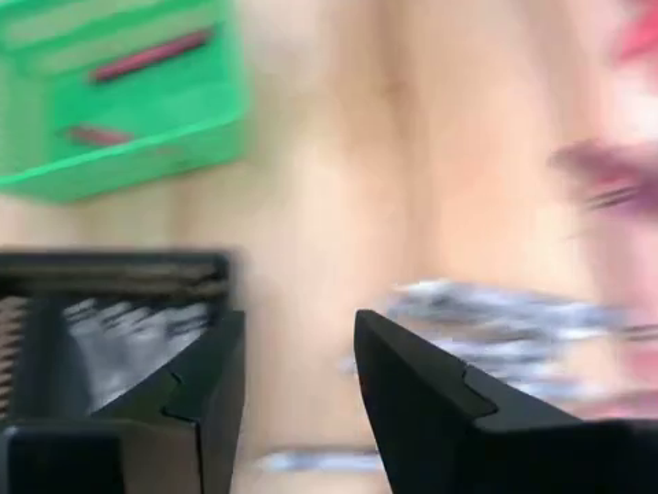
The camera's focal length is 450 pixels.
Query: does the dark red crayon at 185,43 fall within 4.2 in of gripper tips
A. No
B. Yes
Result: A
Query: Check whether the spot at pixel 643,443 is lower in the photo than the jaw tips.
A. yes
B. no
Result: A
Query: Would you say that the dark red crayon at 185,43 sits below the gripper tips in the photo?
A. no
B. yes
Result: A
